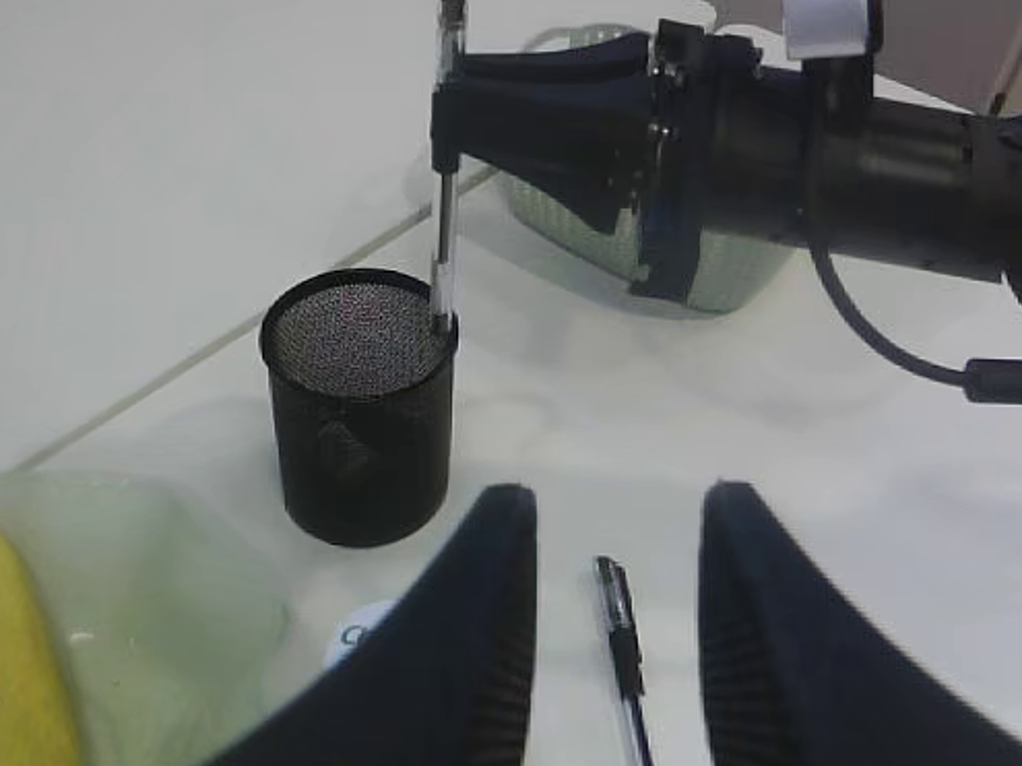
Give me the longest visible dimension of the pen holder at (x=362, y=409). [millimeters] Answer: It's about 129 millimeters long.
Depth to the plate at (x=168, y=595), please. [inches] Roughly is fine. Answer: I'd estimate 16 inches.
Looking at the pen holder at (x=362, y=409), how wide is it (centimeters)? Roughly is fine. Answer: Looks like 7 centimeters.
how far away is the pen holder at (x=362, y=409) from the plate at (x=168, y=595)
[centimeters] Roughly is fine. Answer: Estimated: 11 centimeters.
